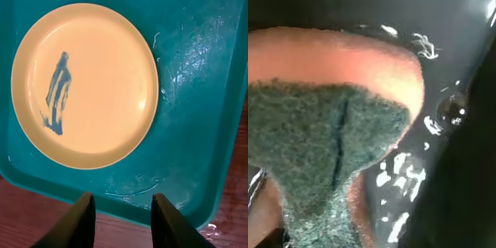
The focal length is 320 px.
(1) Can you measure the sponge at (310, 112) to the spot at pixel (266, 47)?
Solution: 0.7 inches
(2) What's farther from the viewpoint: the spot at pixel (472, 161) or the sponge at (310, 112)?
Solution: the spot at pixel (472, 161)
(3) I need to know: is the spot at pixel (266, 47) over 5.2 inches from the camera?
Solution: nope
(4) What's the depth to the spot at pixel (477, 242)?
Solution: 3.4 inches
